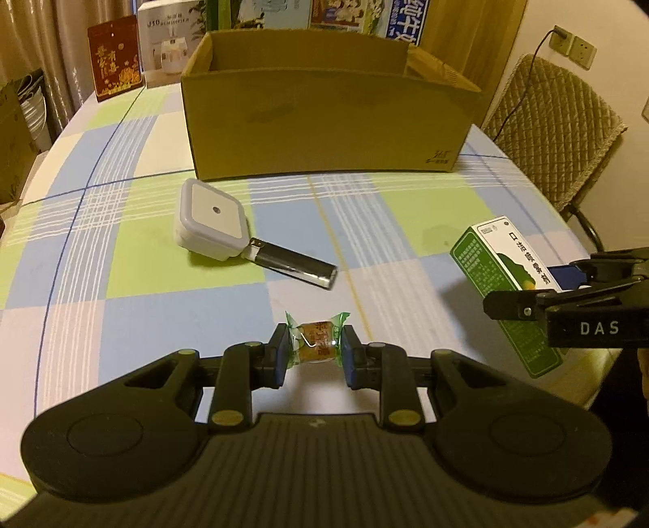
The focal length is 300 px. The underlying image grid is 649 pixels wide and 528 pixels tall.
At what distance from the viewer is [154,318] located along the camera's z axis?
0.215 meters

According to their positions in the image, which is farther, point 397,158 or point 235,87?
point 397,158

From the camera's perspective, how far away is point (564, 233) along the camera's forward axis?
34.5 centimetres

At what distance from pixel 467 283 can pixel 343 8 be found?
60.5cm

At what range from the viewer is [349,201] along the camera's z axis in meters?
0.324

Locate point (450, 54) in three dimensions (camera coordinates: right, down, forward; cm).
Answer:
(40.6, -61.9, 70.2)

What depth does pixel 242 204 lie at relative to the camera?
1.000 feet

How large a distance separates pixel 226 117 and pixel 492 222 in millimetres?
253

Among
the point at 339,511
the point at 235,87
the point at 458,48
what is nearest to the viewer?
the point at 339,511

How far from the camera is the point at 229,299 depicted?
23.5cm

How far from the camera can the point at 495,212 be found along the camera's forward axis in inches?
13.68

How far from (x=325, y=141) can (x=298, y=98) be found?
0.063 m

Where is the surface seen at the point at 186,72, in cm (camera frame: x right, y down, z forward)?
(-12.2, -17.4, 22.5)

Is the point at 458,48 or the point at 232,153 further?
the point at 458,48

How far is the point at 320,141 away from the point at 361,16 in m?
0.458

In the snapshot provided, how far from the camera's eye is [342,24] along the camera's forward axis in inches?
20.30

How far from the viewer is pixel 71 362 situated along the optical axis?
176 mm

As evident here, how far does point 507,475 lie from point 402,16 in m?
0.771

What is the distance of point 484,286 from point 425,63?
0.371 meters

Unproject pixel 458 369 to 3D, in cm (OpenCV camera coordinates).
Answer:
(4.5, 3.6, 8.5)

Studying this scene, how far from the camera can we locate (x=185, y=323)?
0.217 metres

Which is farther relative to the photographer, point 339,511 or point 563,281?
point 563,281

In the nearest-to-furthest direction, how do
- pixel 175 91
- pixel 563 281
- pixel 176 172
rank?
pixel 563 281 → pixel 176 172 → pixel 175 91
